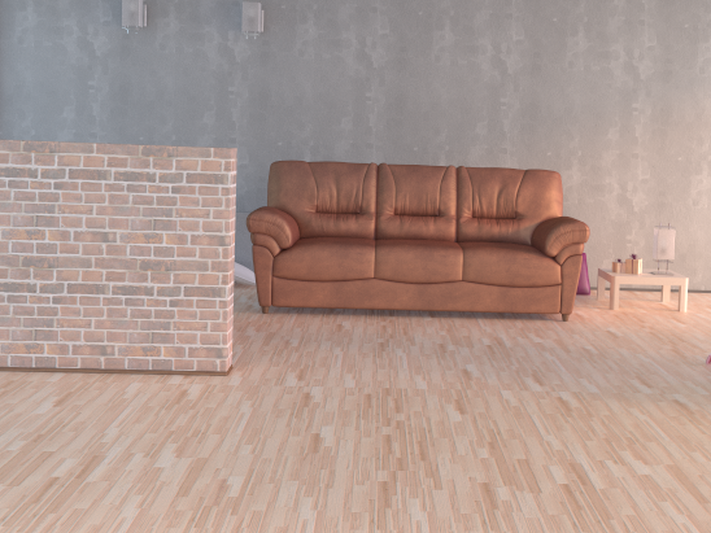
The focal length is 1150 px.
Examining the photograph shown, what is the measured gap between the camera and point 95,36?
8.92m

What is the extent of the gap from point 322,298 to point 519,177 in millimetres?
1735

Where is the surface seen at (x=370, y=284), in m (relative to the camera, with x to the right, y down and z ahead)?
(0.10, 0.11, 7.33)

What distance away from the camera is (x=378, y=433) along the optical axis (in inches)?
175

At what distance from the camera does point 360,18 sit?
887 cm

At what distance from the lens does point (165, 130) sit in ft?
29.5

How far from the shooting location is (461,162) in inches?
353

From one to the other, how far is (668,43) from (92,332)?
5.39m

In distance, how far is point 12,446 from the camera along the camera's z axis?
4.19 metres

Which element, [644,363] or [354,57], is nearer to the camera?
[644,363]

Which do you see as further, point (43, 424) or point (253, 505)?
point (43, 424)

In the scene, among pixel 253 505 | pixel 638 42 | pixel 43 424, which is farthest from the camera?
pixel 638 42

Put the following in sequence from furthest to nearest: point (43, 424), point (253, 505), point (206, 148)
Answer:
point (206, 148) > point (43, 424) > point (253, 505)

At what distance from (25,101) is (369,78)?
2607mm

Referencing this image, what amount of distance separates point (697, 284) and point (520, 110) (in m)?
2.00

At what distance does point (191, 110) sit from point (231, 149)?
374 cm

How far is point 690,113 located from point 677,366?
3.59 metres

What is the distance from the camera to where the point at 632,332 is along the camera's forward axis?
697cm

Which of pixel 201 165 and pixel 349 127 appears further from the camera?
pixel 349 127

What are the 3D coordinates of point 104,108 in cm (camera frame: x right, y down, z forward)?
(-190, -121, 898)

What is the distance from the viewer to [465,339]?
6.60 meters

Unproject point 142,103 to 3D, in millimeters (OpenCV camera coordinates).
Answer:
(-1621, -1253, 8964)

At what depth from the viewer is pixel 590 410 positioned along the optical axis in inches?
192
